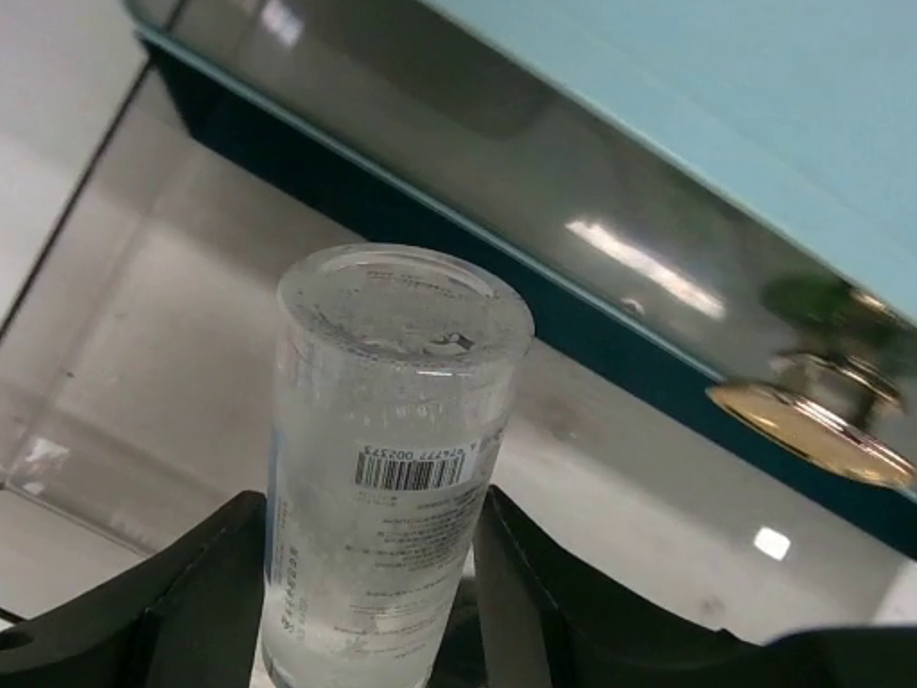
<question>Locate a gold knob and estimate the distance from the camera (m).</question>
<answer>x=813, y=414, 0.14 m</answer>
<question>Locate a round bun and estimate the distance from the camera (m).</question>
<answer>no round bun in this image</answer>
